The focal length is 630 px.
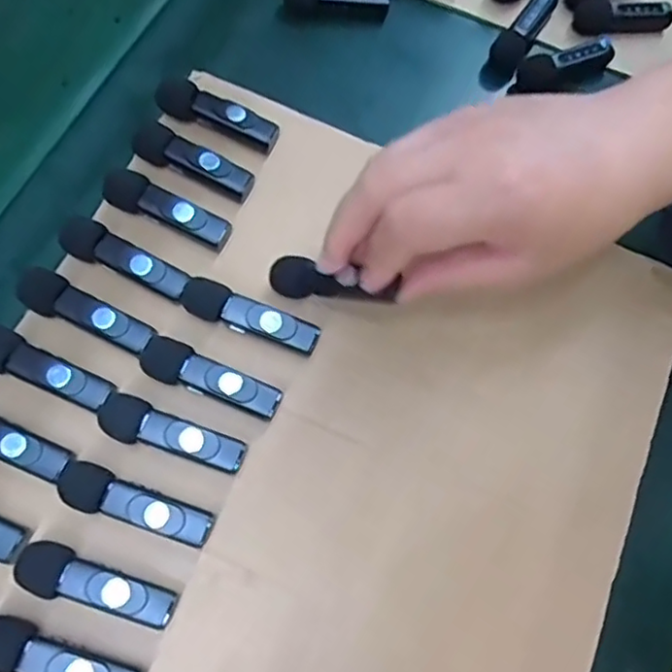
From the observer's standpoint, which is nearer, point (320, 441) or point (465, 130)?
point (465, 130)

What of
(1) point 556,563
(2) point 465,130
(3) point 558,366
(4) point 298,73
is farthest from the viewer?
(4) point 298,73

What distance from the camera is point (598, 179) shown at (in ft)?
0.772

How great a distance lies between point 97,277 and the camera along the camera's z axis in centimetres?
29.4

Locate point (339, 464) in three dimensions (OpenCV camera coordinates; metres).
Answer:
(0.002, 0.059, 0.286)

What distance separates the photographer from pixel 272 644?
25.8 centimetres

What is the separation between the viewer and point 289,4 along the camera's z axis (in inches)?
15.85

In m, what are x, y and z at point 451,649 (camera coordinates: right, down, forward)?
(0.048, 0.131, 0.258)

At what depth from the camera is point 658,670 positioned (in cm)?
28.7

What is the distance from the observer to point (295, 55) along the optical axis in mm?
393

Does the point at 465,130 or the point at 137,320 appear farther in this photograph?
the point at 137,320

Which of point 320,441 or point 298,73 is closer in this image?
point 320,441

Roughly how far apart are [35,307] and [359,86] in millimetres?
228

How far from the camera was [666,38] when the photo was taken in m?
0.417

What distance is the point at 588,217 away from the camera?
243mm

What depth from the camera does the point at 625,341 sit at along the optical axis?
31.6cm

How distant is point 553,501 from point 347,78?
0.274m

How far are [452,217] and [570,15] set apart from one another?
0.277 m

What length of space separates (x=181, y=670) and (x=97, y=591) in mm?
47

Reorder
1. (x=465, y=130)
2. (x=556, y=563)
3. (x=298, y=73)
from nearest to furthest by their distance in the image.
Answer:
(x=465, y=130), (x=556, y=563), (x=298, y=73)

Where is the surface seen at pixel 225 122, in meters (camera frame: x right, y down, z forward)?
(-0.056, -0.109, 0.326)

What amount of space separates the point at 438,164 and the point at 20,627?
0.785ft

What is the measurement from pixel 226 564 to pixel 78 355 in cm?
11.4
